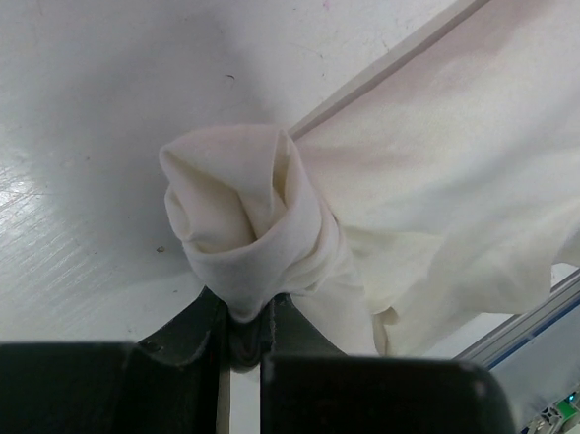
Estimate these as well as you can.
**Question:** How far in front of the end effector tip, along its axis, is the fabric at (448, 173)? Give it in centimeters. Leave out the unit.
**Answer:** 4.2

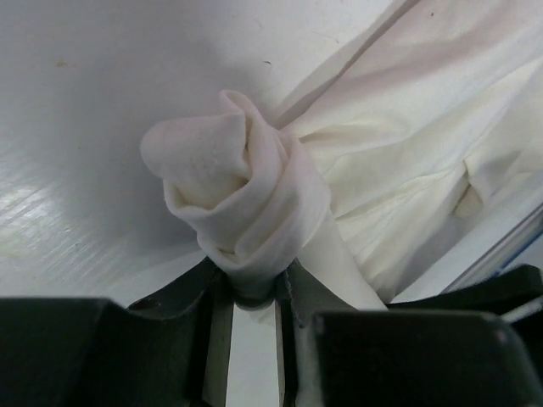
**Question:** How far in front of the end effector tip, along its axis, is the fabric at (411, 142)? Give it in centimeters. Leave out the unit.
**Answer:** 5.2

